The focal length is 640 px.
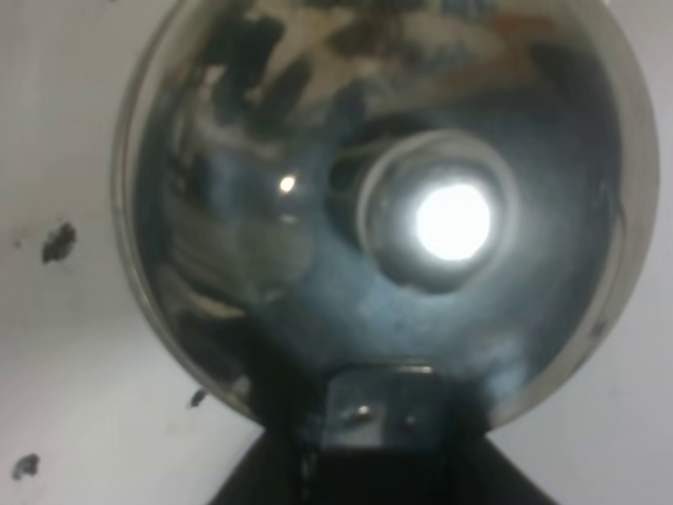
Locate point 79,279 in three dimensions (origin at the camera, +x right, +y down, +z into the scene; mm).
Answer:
(-75, 7, 187)

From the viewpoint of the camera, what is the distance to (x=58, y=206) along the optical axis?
171 mm

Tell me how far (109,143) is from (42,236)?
3.0 centimetres

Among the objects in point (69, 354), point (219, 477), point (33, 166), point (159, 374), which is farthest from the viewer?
point (219, 477)

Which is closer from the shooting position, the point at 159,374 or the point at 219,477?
the point at 159,374

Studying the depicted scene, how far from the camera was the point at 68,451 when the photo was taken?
0.713 ft

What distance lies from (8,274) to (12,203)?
20 mm

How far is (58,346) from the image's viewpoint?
0.632 ft

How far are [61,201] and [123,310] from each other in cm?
4.8

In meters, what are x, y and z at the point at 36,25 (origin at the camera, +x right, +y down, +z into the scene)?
(-0.068, -0.051, 0.146)

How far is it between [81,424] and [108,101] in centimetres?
11.1

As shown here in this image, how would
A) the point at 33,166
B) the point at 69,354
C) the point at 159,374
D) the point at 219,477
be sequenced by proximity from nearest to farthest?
1. the point at 33,166
2. the point at 69,354
3. the point at 159,374
4. the point at 219,477

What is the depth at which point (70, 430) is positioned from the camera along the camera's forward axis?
0.21 meters

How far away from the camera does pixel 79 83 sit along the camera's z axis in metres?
0.16

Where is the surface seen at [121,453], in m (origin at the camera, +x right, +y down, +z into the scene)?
(-0.081, 0.074, 0.240)

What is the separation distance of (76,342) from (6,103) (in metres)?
0.08

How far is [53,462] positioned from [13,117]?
12.0cm

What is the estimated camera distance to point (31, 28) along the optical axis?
14.5cm

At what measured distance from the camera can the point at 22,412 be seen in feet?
0.63

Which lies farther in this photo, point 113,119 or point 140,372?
point 140,372

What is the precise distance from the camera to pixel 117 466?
0.24m

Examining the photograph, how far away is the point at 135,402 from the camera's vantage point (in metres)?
0.23

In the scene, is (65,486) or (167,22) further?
(65,486)
